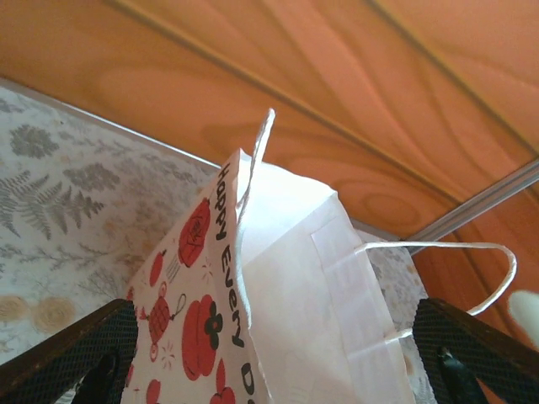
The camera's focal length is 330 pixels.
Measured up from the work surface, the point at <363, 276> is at 0.255 m.
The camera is 0.405 m above the work surface.
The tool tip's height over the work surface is 0.332 m.
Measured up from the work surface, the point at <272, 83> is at 0.193 m.
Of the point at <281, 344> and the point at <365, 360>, the point at <281, 344> is lower.
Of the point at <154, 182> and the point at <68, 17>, the point at <154, 182> is lower.
